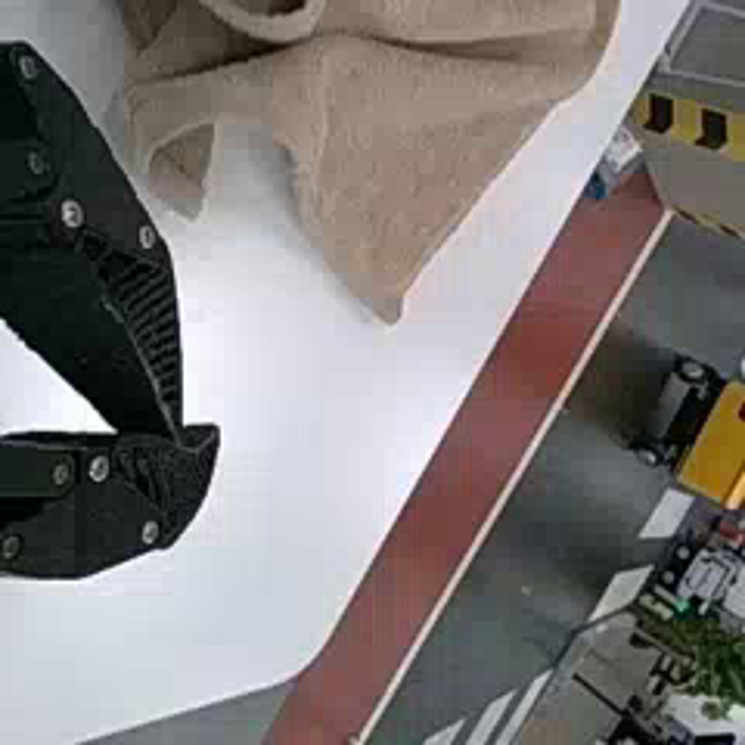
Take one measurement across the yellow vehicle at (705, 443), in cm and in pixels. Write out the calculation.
Real span ≈ 72.7 cm
Opposite edges: (683, 485), (738, 384)
Span in pixels = √((738 - 683)² + (485 - 384)²) = 115 px
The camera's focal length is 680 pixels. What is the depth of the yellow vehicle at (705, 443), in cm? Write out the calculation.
Distance from the camera = focal length · real span / span in pixels = 680 · 72.7 / 115 = 429.9 cm
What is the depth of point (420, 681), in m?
3.427
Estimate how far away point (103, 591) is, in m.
0.369
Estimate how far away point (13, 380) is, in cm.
27.7
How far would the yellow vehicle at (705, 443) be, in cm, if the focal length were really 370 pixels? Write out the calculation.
Distance from the camera = focal length · real span / span in pixels = 370 · 72.7 / 115 = 233.9 cm
